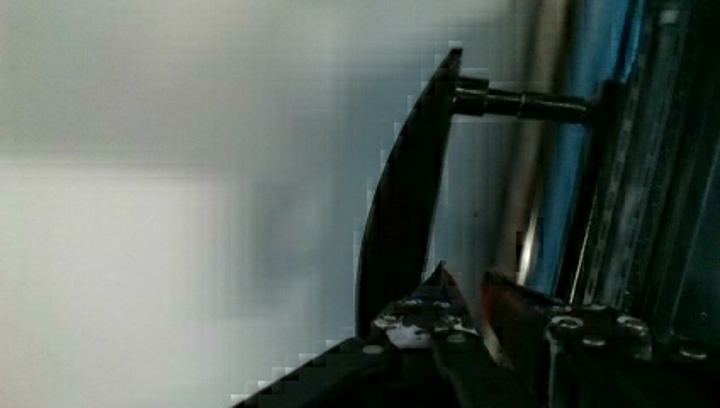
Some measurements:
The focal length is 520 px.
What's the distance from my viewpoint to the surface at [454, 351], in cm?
Close to 10.7 cm.
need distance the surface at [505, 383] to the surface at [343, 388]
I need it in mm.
I'd say 28 mm.
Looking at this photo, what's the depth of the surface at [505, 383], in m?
Somewhere near 0.087 m.
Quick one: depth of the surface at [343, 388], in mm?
The camera is 94 mm from the surface at [343, 388].
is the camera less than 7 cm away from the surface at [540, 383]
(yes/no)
no
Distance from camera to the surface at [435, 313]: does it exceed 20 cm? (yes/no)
no
